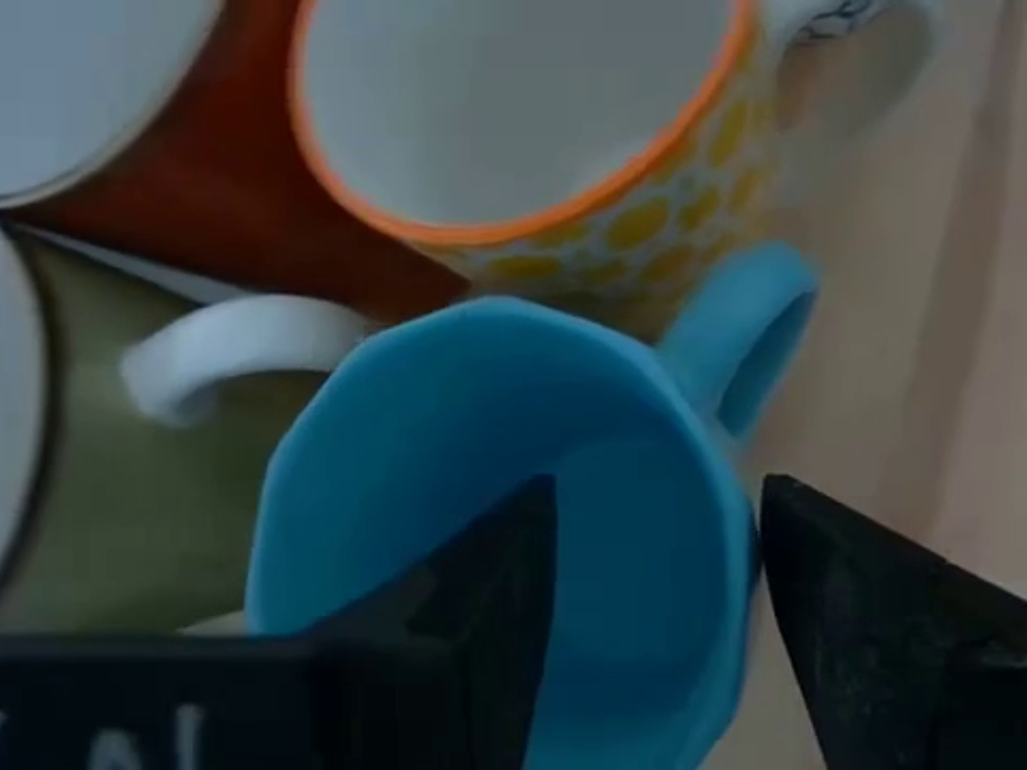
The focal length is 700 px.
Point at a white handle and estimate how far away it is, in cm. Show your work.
Location: (272, 332)
Opposite edges: (130, 391), (348, 308)
Span in the image = sqrt((348 - 130)**2 + (391 - 308)**2) = 233 px
Physical span ~ 4.1 cm
Depth = focal length * physical span / span in the image = 700 * 4.1 / 233 = 12.3 cm
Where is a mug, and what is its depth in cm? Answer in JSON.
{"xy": [93, 478], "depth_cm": 12.0}
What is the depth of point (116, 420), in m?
0.123
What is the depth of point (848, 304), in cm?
32.6
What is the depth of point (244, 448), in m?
0.144
